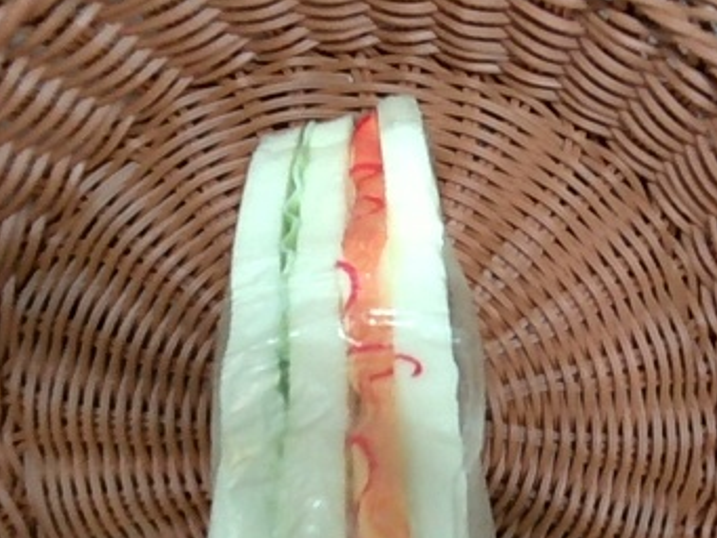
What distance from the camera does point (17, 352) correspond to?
0.260 meters

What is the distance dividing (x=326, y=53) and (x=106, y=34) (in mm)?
60

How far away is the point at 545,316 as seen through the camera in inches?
9.55

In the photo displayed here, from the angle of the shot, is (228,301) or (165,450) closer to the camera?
(228,301)

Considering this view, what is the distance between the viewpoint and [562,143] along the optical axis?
0.243 metres

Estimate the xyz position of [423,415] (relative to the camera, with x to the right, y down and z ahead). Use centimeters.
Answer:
(1.3, 2.8, 15.4)

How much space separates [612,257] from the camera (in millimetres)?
240

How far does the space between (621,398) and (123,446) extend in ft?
0.503

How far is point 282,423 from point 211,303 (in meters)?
0.105

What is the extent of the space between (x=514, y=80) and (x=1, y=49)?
0.440ft

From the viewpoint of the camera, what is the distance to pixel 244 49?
0.792 ft

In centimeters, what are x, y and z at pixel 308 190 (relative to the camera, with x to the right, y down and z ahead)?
(-1.1, -1.7, 18.4)

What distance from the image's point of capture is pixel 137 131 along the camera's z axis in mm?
253

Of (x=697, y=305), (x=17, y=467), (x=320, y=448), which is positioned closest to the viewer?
(x=320, y=448)

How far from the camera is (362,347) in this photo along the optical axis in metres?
0.161

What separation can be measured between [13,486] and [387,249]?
0.531 feet

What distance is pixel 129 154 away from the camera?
0.253 meters

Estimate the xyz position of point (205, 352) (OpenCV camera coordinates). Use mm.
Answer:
(-46, 26, 254)

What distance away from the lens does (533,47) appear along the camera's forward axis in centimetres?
22.4

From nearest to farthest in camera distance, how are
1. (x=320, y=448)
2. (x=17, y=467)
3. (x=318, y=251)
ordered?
(x=320, y=448) < (x=318, y=251) < (x=17, y=467)

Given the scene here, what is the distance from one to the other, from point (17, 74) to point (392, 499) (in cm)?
14.9

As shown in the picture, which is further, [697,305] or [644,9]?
[697,305]
